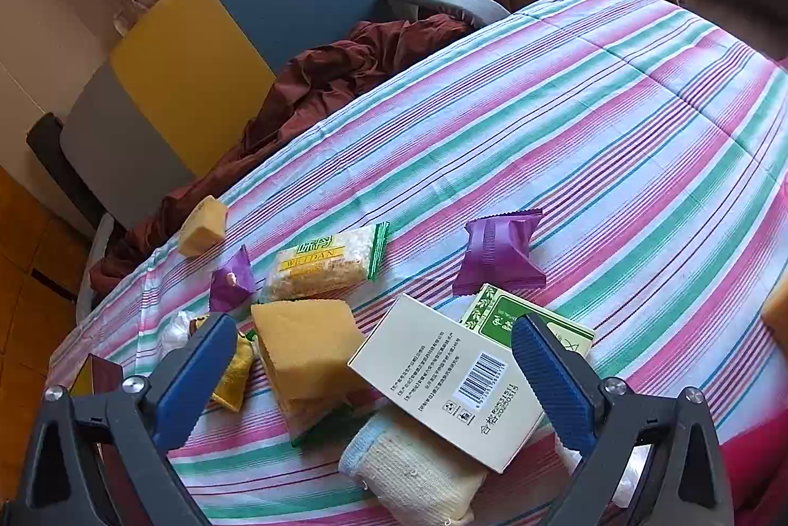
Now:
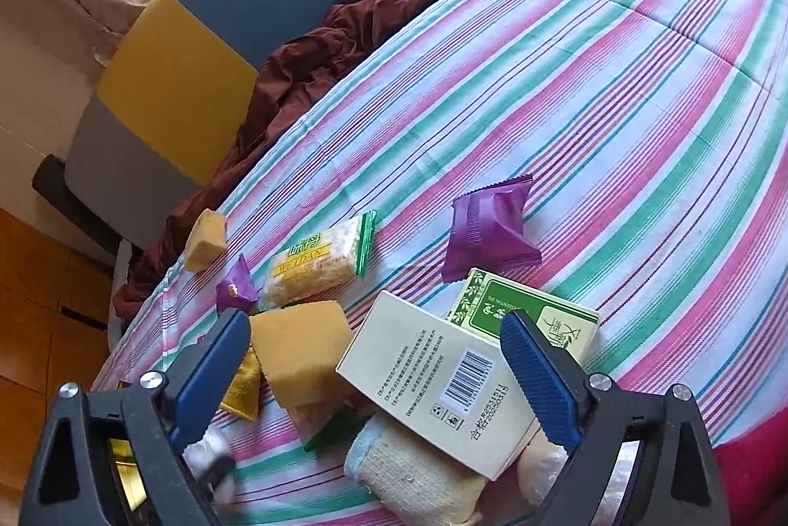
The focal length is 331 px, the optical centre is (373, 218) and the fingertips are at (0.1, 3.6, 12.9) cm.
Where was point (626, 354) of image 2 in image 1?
[612, 373]
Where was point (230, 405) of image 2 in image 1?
[219, 394]
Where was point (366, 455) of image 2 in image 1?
[367, 450]
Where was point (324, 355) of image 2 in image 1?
[332, 350]
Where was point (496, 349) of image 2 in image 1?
[509, 354]
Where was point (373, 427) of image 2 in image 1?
[377, 423]
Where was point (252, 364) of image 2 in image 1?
[243, 355]
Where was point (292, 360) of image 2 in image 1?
[302, 351]
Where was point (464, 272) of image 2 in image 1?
[475, 287]
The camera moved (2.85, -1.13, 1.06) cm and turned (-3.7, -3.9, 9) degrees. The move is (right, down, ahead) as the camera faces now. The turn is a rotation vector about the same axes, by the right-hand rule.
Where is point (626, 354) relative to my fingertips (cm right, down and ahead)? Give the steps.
In image 1: (612, 373)
Lens distortion: large, but it has little effect on this depth
With the camera's turn undone = (612, 373) rotated by (3.7, 3.9, -9) degrees = (662, 314)
Parallax in y = 314 - 354 = -40 px
Pixels from centre = 314 - 218 = 96 px
Depth = (focal length * move down - pixels from centre * move ahead) / parallax = (331 * (-1.13) - 96 * 1.06) / (-40) = (-374.03 - 101.76) / (-40) = -475.79 / (-40) = 11.9 cm
Right of the camera: about 12.7 cm
Down from the camera: about 6.8 cm
Offset = (right, down, depth) - fingertips = (12.7, 6.8, 11.9) - (0.1, 3.6, 12.9) = (12.6, 3.2, -1.0) cm
Between the fingers? no
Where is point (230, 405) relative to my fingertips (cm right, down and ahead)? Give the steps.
In image 1: (219, 394)
Lens distortion: too large to triangulate
Depth by eye: about 21.7 cm
Right of the camera: about -11.5 cm
Down from the camera: about 15.0 cm
Offset = (right, down, depth) - fingertips = (-11.5, 15.0, 21.7) - (0.1, 3.6, 12.9) = (-11.6, 11.4, 8.8) cm
Between the fingers? no
